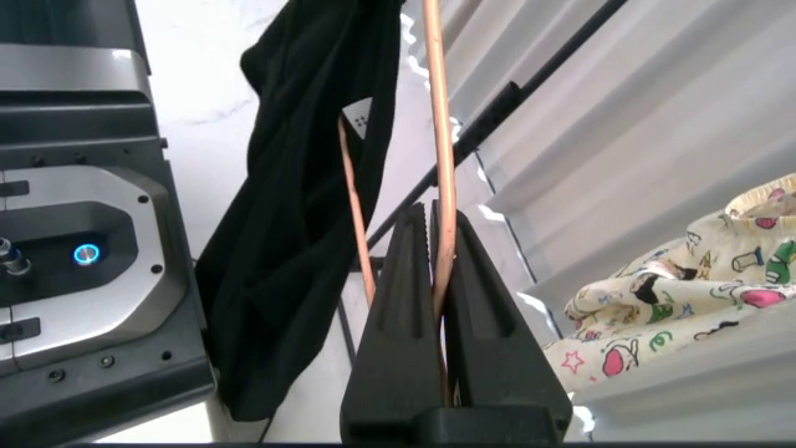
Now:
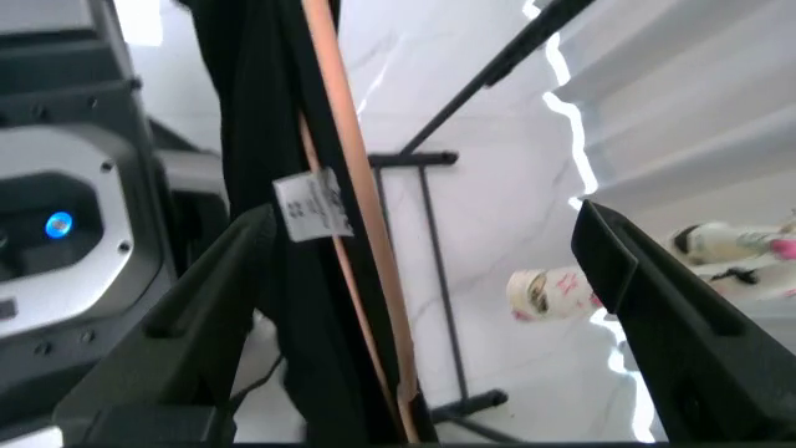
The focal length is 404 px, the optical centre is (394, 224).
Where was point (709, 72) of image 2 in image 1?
[605, 175]
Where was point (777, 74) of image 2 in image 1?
[653, 172]
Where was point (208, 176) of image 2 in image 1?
hidden
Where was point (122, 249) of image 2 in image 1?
[154, 271]
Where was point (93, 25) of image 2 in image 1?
[141, 90]
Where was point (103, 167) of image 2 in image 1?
[139, 200]
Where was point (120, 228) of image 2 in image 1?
[152, 252]
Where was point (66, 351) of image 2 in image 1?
[80, 379]
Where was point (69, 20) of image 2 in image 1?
[121, 85]
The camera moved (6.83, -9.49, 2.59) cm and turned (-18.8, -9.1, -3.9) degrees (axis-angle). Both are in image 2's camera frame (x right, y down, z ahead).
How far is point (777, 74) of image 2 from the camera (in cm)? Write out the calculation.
In image 1: (653, 172)
Lens distortion: too large to triangulate
Depth by eye ≈ 87.6 cm
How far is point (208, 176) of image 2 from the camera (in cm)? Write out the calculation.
In image 1: hidden, so can't triangulate
Depth by eye ≈ 77.1 cm
